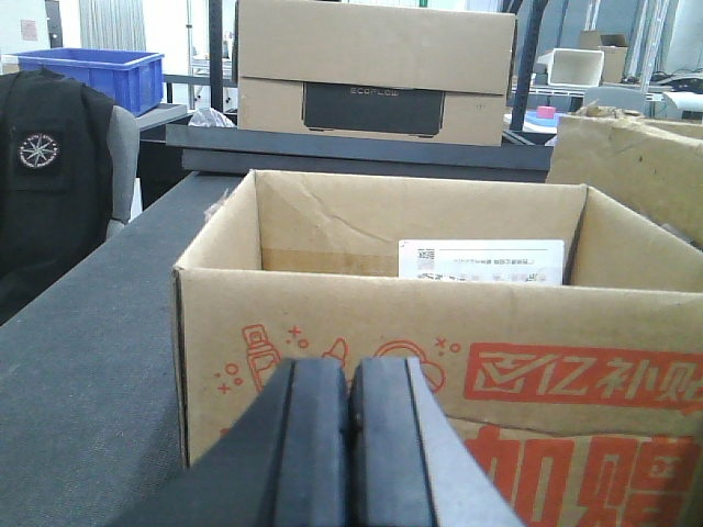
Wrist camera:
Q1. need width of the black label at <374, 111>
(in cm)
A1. roughly 7.5 centimetres

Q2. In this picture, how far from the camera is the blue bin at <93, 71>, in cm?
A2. roughly 131.0 centimetres

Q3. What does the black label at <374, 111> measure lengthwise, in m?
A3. roughly 0.240 metres

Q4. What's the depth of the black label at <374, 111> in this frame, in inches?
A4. roughly 37.0 inches

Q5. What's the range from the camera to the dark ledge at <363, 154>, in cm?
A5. roughly 93.5 centimetres

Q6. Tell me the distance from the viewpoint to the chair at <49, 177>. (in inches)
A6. roughly 38.9 inches

